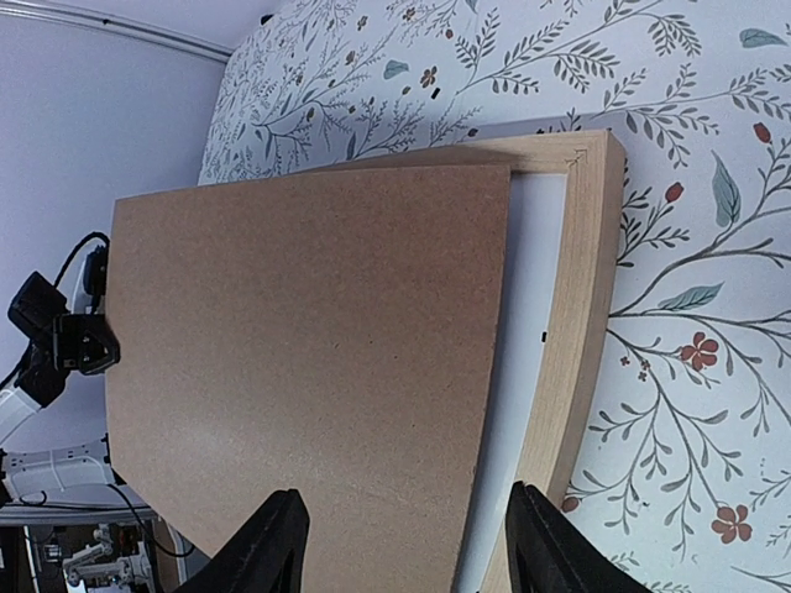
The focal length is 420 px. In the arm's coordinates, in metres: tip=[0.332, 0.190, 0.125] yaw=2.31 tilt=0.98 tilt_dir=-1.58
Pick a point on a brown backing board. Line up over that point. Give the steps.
Brown backing board: pixel (303, 320)
Spot straight below the gripper: (593, 433)
Gap right in the image ≈ -0.130 m
Gap up in the image ≈ 0.061 m
Image right, in the arm's axes = (cos(yaw), sin(yaw)) = (cos(2.31), sin(2.31)) = (-0.674, 0.739)
Image up, in the arm's axes = (-sin(yaw), cos(yaw)) = (-0.739, -0.674)
Move = gap right × image right + gap up × image up = -0.130 × (-0.674, 0.739) + 0.061 × (-0.739, -0.674) = (0.043, -0.137) m
New position = tip + move = (0.332, 0.190) + (0.043, -0.137) = (0.375, 0.053) m
Length of the move = √(0.043² + (-0.137)²) = 0.144 m
Lined up to begin with (within 0.02 m)? 0.144 ≥ 0.02, so no
